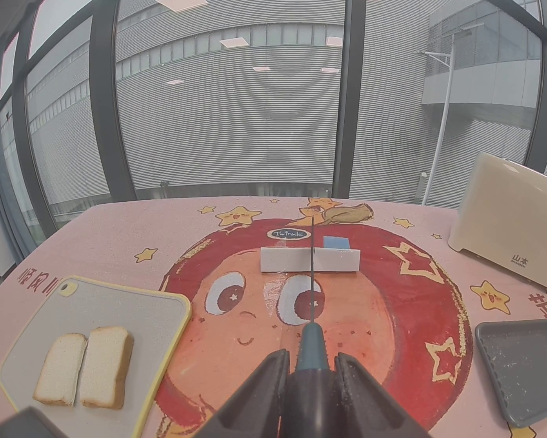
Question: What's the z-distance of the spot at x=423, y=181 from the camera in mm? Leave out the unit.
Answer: 1004

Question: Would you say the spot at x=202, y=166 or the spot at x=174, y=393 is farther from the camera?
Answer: spot at x=202, y=166

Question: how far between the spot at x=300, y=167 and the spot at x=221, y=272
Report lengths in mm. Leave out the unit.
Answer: 1019

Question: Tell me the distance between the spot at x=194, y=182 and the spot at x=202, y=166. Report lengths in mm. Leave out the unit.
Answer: 124

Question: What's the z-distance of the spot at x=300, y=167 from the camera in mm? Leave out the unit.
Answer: 1169

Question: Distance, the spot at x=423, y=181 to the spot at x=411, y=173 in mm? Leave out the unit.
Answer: 102

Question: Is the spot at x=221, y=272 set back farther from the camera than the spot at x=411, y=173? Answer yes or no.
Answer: No.

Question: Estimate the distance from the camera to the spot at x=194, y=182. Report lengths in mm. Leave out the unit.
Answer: 1317

